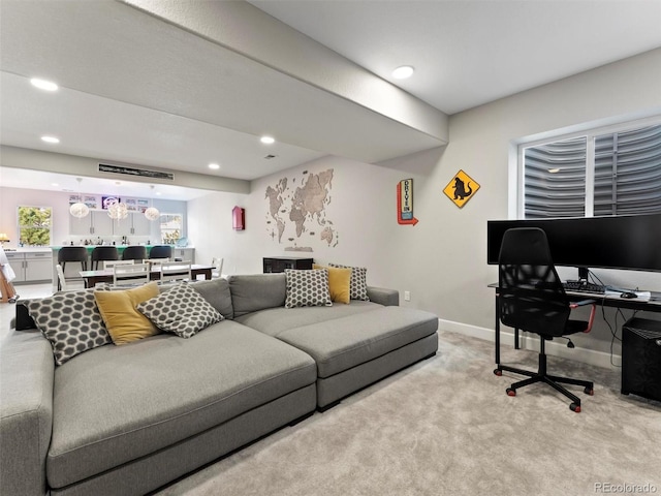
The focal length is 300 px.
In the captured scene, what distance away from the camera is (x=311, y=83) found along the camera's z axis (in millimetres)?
2189

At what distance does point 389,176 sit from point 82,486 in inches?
158

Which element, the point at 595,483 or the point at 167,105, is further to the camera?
the point at 167,105

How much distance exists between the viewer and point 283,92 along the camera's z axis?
2.32 metres

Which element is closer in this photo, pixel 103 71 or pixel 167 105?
pixel 103 71

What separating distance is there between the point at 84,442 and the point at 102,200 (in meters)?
9.58

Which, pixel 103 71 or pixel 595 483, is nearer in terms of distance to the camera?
pixel 595 483

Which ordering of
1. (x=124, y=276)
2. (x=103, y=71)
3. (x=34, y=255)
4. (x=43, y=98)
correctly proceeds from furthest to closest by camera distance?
(x=34, y=255) > (x=124, y=276) > (x=43, y=98) > (x=103, y=71)

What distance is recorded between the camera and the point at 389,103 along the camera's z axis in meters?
2.79

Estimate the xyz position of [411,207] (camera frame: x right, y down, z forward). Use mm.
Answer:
(1050, -528, 3920)

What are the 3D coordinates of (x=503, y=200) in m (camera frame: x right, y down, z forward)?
(1.80, -0.49, 3.14)

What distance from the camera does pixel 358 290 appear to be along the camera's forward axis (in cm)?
335

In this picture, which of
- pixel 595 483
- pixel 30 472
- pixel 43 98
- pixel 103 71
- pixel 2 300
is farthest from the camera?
pixel 2 300

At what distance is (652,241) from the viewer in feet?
7.20

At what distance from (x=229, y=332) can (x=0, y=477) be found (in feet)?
4.25

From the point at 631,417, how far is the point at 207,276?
5018 mm

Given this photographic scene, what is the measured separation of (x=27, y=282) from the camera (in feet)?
23.7

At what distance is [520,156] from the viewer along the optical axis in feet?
10.6

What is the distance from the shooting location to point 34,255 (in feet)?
23.9

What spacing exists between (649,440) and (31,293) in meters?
8.85

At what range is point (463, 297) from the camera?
11.4ft

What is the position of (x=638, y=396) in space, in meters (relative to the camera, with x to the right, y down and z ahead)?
(2.15, 1.03, 2.11)

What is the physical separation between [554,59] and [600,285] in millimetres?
1869
